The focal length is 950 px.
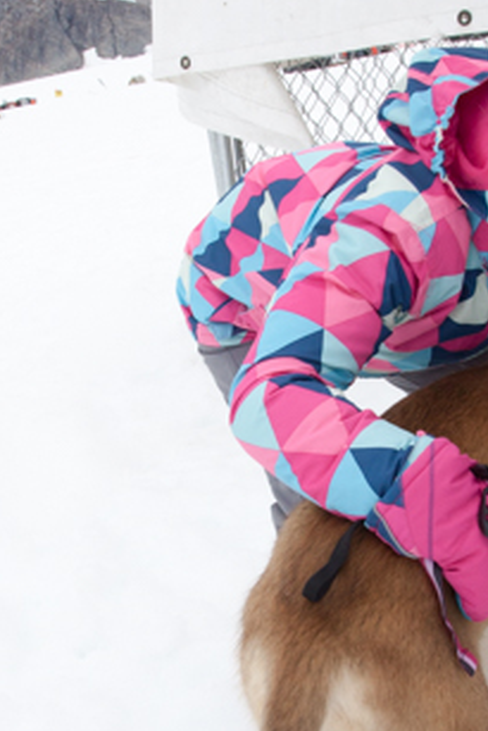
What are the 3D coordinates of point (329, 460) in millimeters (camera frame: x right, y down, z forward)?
(126, 137, 1374)

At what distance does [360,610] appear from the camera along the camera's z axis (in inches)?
54.2

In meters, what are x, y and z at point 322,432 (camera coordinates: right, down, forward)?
(0.12, 0.10, 1.38)

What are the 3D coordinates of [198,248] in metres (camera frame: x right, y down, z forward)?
(-0.10, -0.28, 2.26)

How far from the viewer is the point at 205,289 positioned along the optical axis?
7.58ft

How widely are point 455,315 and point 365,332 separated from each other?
13.8 inches

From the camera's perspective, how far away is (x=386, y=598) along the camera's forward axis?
1384mm

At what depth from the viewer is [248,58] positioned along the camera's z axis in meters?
3.20

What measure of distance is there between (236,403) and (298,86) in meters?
3.12

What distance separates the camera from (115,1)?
156ft

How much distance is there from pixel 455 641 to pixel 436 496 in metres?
0.24

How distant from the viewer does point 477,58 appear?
1.80 m

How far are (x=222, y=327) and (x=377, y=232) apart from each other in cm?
84

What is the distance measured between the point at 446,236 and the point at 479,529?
1.77 feet

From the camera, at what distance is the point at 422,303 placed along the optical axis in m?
1.67

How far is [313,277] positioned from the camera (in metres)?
1.52

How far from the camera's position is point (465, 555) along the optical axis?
1.31m

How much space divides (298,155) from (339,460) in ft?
3.15
